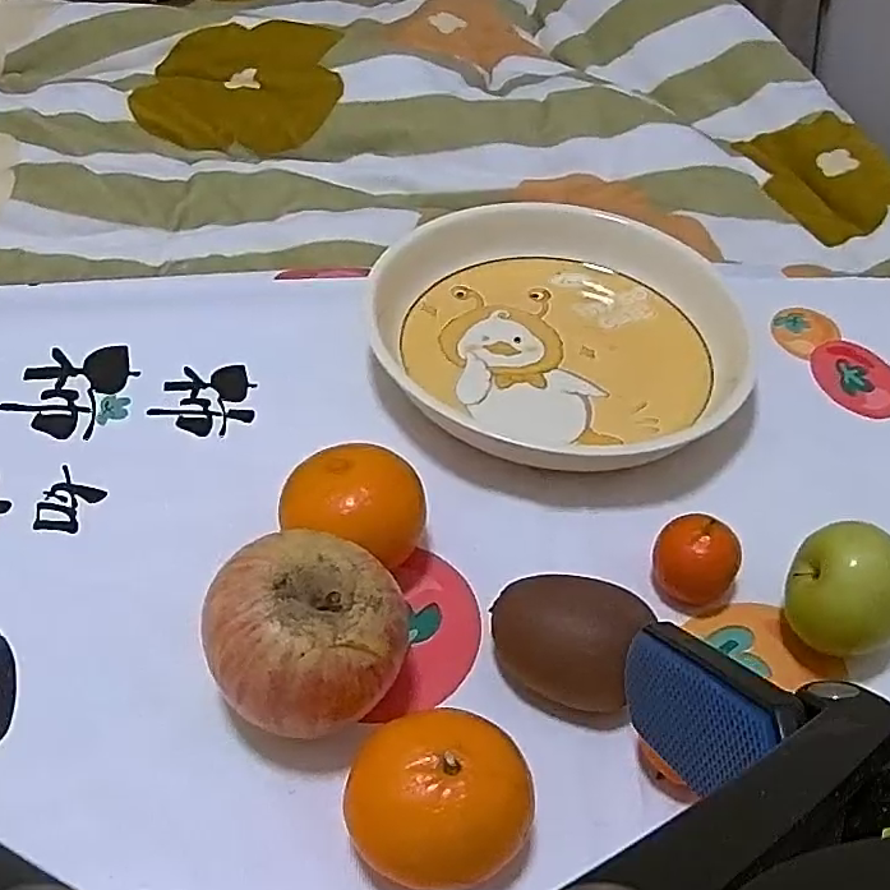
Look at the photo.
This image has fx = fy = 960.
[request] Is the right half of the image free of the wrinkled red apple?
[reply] yes
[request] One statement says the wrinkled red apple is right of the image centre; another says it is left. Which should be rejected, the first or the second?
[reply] the first
